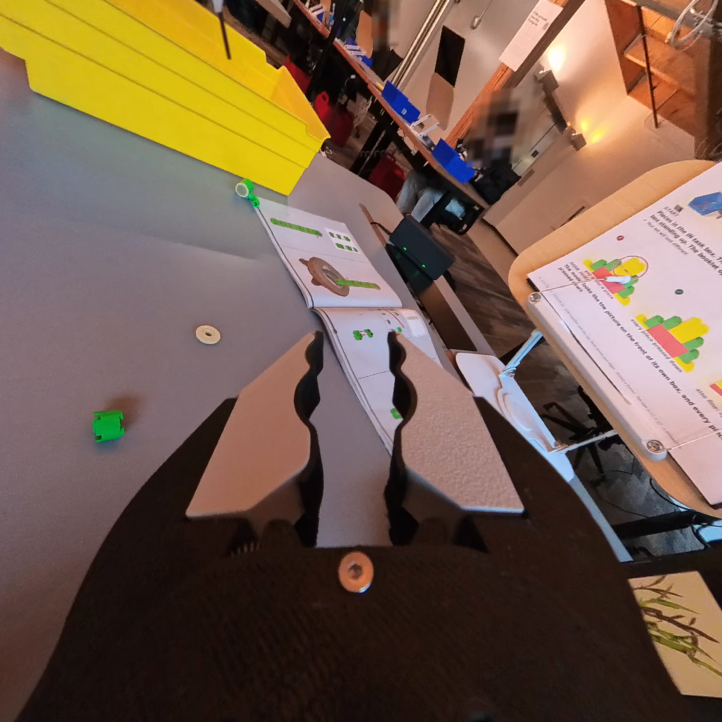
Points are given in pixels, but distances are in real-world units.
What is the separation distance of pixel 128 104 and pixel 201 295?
0.231 meters

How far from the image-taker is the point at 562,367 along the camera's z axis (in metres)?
3.745

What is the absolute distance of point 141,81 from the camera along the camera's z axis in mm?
293

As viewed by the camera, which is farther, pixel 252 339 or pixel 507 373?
pixel 507 373

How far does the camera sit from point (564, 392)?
3.187m

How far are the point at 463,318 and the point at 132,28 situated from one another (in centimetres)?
56.0

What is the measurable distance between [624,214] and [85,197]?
1.802ft

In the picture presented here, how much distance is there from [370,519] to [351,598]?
0.656ft

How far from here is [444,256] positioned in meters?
0.584

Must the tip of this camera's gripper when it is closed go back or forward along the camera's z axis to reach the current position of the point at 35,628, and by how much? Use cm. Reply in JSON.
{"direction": "back", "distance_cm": 3.5}

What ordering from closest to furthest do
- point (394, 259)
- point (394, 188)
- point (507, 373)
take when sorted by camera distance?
1. point (507, 373)
2. point (394, 259)
3. point (394, 188)

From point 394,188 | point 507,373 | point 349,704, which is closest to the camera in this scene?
point 349,704

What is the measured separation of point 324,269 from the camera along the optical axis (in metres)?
0.392

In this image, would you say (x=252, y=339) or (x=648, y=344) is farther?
(x=648, y=344)

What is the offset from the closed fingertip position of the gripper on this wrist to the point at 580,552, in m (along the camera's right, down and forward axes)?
(0.042, 0.049, -0.097)

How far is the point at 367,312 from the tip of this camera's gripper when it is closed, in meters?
0.221

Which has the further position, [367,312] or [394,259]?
[394,259]

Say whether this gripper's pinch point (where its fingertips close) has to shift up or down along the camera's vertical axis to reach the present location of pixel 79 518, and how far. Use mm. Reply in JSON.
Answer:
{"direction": "down", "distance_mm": 87}

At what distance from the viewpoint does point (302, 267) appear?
36.6 cm

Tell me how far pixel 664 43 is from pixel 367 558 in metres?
7.746

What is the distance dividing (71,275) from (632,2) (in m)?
6.023

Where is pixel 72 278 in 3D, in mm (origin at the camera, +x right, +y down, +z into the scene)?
(-194, -55, 204)

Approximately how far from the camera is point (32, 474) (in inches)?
5.55

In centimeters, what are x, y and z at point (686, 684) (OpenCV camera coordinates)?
(21.6, 21.5, 20.1)

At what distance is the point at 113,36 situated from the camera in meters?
0.263

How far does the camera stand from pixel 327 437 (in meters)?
0.249

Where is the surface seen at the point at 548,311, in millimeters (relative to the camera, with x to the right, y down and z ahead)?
(221, -59, 356)
